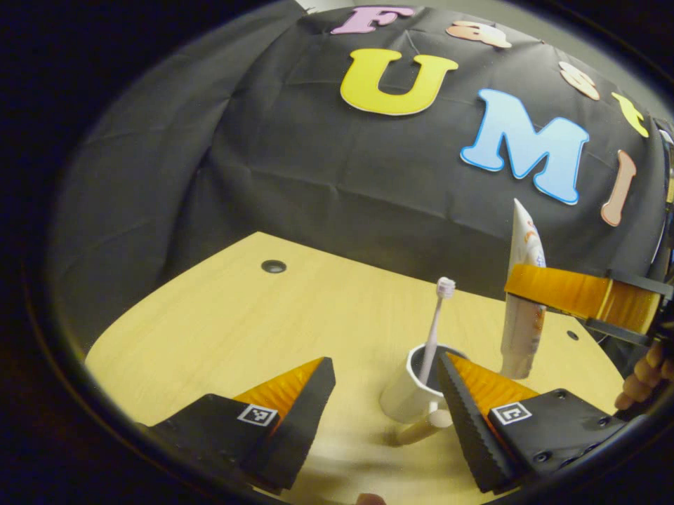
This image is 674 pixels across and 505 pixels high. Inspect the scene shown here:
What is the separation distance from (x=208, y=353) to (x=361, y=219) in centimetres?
57.5

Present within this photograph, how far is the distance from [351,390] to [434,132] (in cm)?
69.3

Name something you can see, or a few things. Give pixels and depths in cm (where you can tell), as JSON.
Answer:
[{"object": "white cup", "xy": [415, 393], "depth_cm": 17.6}, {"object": "toothbrush", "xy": [435, 322], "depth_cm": 22.6}, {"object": "wooden desktop", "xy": [226, 330], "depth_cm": 31.2}, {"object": "upright toothpaste", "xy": [524, 308]}]

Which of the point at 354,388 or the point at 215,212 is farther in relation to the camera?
the point at 215,212

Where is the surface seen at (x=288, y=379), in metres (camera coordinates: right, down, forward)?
(-0.032, 0.080, 0.107)

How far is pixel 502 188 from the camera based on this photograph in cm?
48.6

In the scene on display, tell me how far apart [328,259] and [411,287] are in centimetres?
23.9

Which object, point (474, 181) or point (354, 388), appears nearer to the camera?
point (354, 388)

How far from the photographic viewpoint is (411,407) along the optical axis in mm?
181

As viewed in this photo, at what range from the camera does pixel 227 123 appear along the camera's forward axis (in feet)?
2.286

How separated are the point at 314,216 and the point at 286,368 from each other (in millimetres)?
564

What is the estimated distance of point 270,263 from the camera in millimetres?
535

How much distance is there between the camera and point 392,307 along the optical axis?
1.492 feet

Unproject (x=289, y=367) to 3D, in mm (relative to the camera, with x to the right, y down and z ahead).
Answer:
(-75, 180, 275)

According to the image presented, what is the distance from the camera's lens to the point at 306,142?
642 mm

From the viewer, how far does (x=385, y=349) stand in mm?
337

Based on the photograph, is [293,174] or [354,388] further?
[293,174]

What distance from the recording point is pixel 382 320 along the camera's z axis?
41.1 centimetres
